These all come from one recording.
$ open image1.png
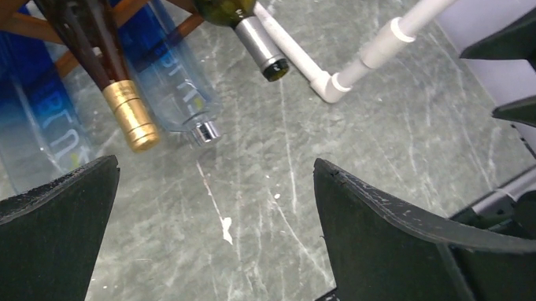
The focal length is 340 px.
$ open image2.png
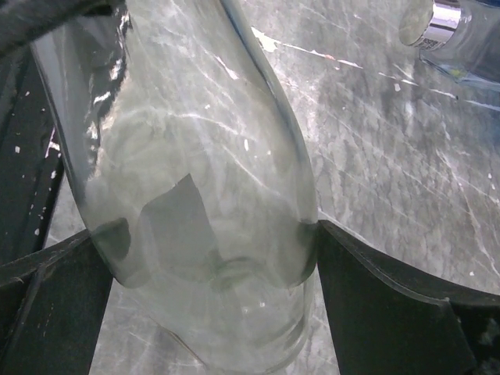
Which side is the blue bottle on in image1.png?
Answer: left
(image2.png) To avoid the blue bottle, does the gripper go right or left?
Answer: left
